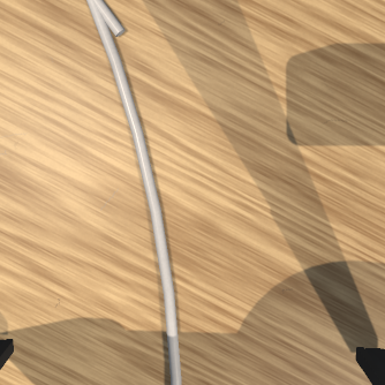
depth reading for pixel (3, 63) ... 125 millimeters.
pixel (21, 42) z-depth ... 124 millimeters.
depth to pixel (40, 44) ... 124 millimeters.
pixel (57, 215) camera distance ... 132 millimeters.
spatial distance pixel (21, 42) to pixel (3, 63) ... 9 millimeters.
